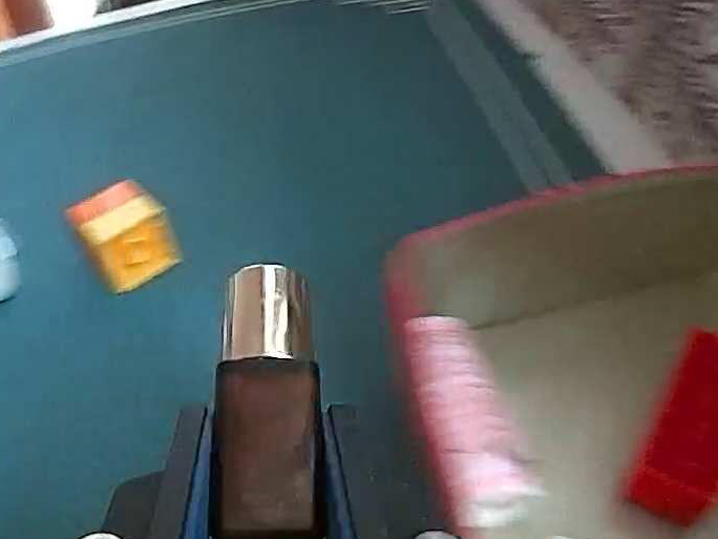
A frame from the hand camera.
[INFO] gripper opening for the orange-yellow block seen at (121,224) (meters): 0.039
